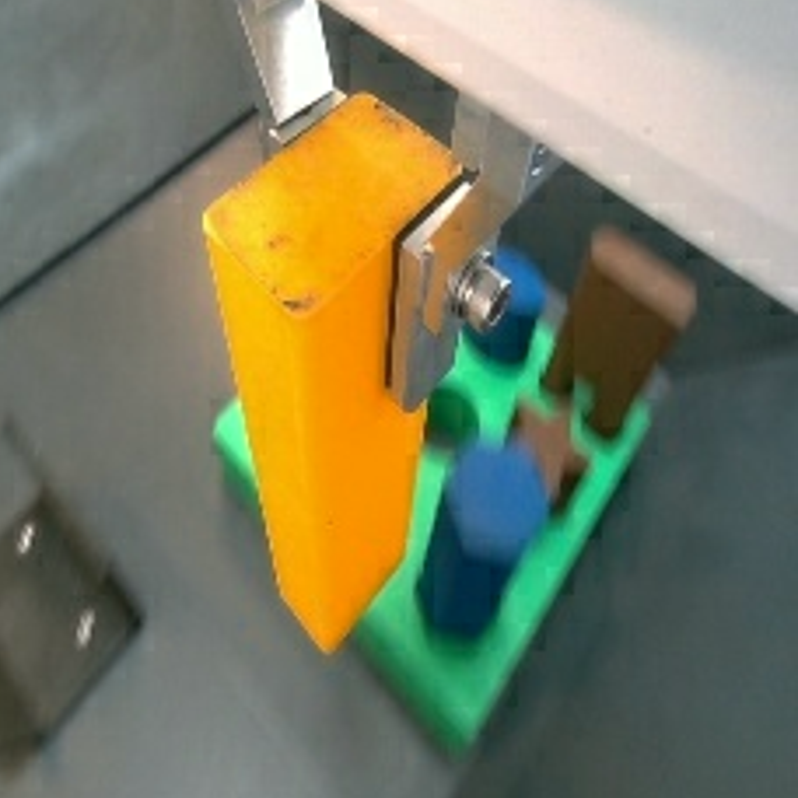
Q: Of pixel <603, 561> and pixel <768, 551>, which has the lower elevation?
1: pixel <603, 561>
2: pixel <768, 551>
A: 1
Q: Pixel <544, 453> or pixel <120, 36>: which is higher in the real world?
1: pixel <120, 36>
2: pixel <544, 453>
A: 2
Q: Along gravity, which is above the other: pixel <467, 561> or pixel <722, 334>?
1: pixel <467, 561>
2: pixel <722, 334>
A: 1
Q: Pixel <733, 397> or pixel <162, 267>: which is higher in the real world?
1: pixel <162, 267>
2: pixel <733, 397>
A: 2
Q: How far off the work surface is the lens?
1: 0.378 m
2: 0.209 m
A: 1
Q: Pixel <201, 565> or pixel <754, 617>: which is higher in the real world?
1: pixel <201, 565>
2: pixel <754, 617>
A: 2
